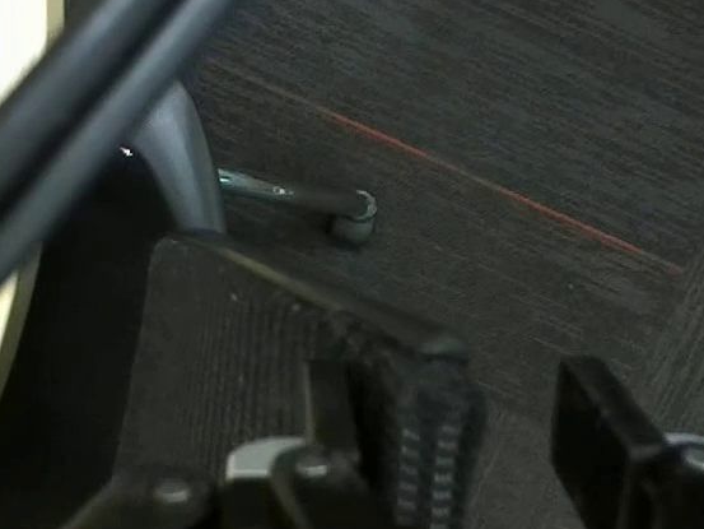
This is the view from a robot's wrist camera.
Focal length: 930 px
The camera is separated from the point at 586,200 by 1099 mm.
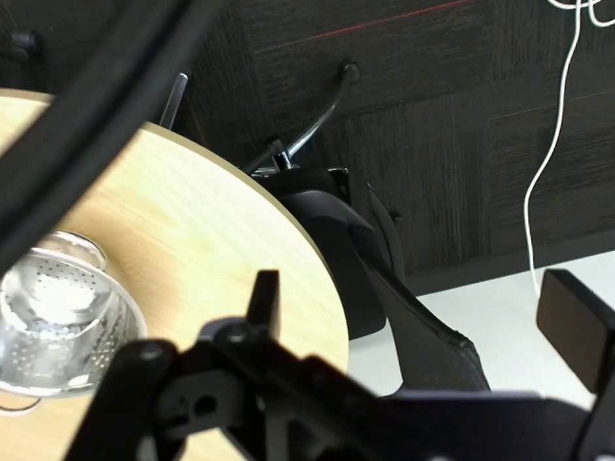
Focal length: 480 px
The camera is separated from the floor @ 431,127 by 1364 mm.
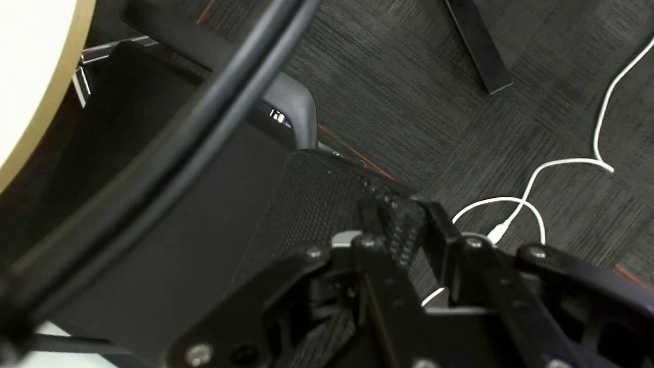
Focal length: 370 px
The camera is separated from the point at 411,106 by 1081 mm.
